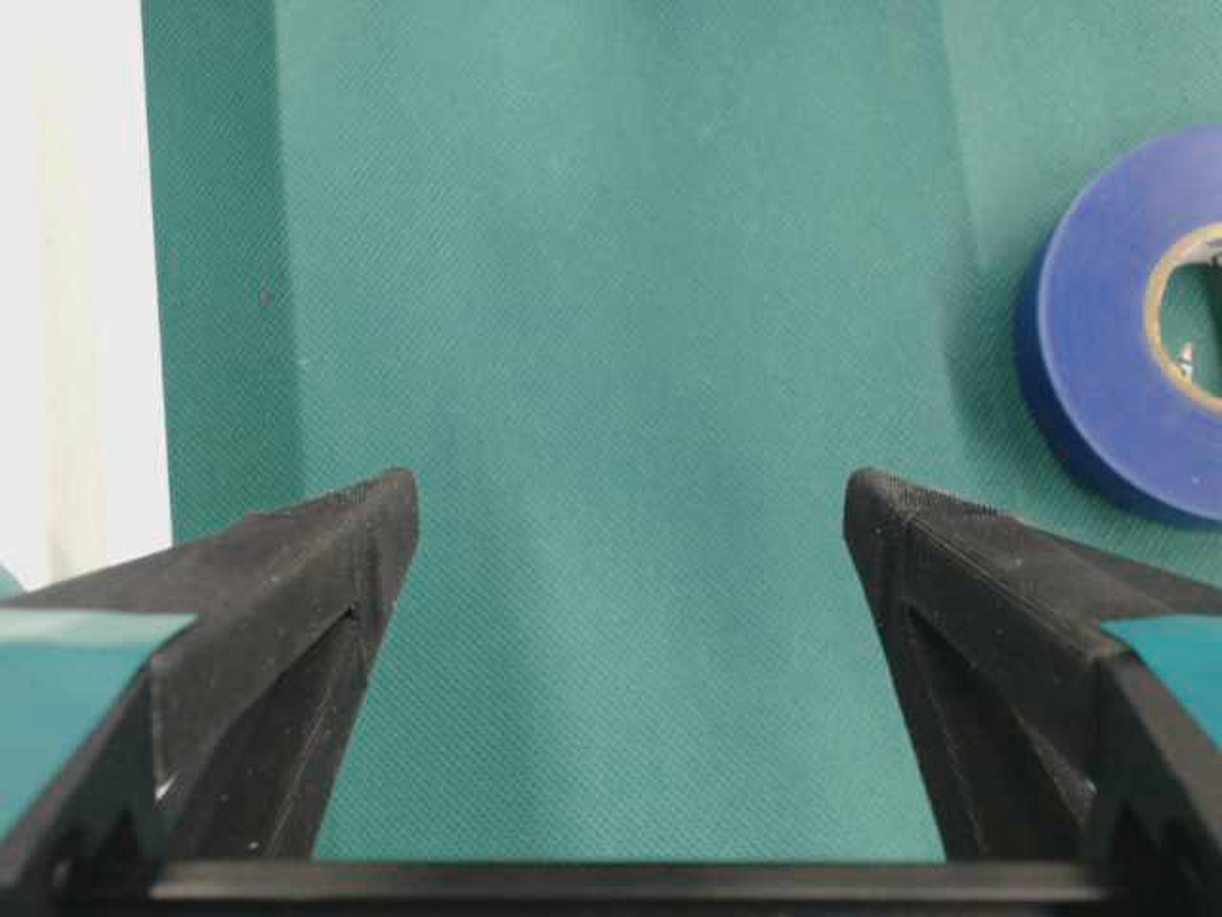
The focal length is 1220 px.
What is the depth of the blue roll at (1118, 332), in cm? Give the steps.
Physical span ≈ 6.3 cm
Opposite edges: (1118, 161), (1118, 503)
Span in pixels = 503 - 161 = 342 px
Depth = focal length · physical span / span in pixels = 1220 · 6.3 / 342 = 22.5 cm
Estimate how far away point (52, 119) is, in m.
0.26
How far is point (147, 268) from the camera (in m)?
0.21
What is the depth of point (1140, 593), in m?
0.11
